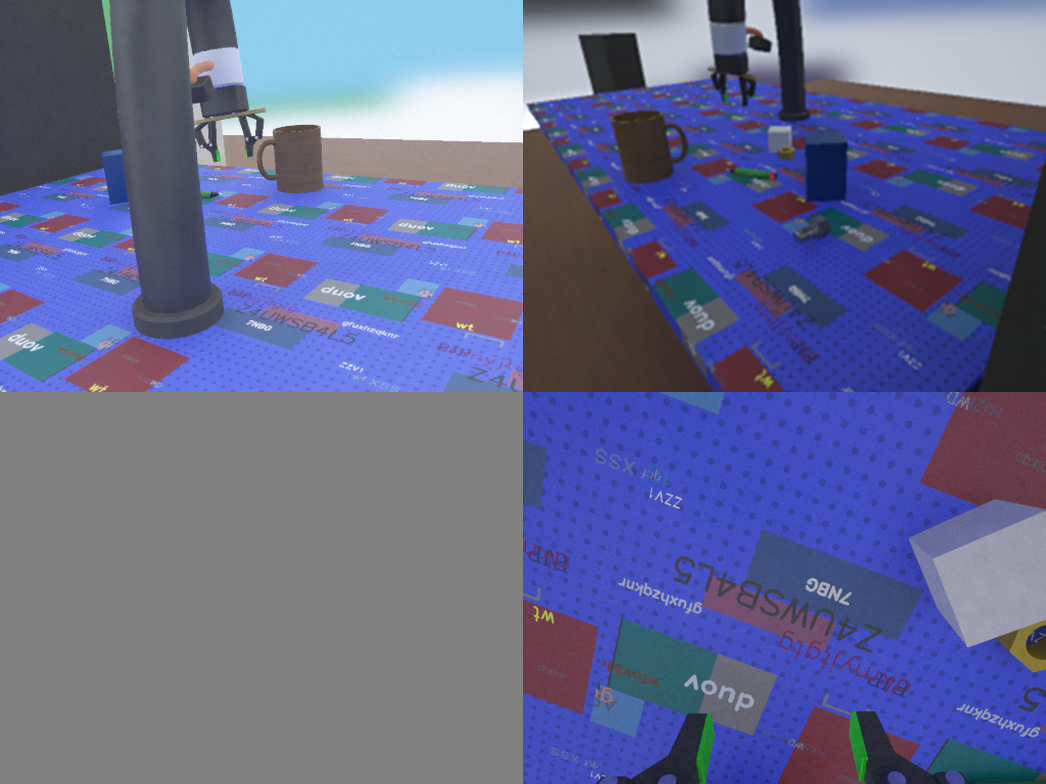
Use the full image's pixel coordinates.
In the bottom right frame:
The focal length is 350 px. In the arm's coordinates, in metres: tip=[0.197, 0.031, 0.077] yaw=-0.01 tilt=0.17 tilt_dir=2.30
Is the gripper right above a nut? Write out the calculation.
Nut: pixel (1019, 649)
Where the gripper would land: (800, 609)
Gap right in the picture ≈ 0.117 m
Gap up in the picture ≈ -0.011 m
Picture right, in the arm's axes = (cos(yaw), sin(yaw)) = (cos(-0.01), sin(-0.01)) = (1.000, -0.010)
Picture up, in the arm's axes = (-sin(yaw), cos(yaw)) = (0.010, 1.000)
Move = gap right × picture right + gap up × picture up = 0.117 × (1.000, -0.010) + (-0.011) × (0.010, 1.000) = (0.117, -0.012) m
New position = tip + move = (0.197, 0.031) + (0.117, -0.012) = (0.314, 0.019) m
Distance to move = √(0.117² + (-0.012)²) = 0.118 m
Lined up (within 0.02 m)? 0.118 ≥ 0.02, so no
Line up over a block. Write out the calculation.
Block: pixel (986, 569)
Where the gripper would land: (800, 609)
Gap right in the picture ≈ 0.081 m
Gap up in the picture ≈ 0.040 m
Picture right, in the arm's axes = (cos(yaw), sin(yaw)) = (cos(-0.01), sin(-0.01)) = (1.000, -0.010)
Picture up, in the arm's axes = (-sin(yaw), cos(yaw)) = (0.010, 1.000)
Move = gap right × picture right + gap up × picture up = 0.081 × (1.000, -0.010) + 0.040 × (0.010, 1.000) = (0.081, 0.039) m
New position = tip + move = (0.197, 0.031) + (0.081, 0.039) = (0.278, 0.070) m
Distance to move = √(0.081² + 0.039²) = 0.090 m
Lined up before the move (within 0.02 m)? 0.090 ≥ 0.02, so no
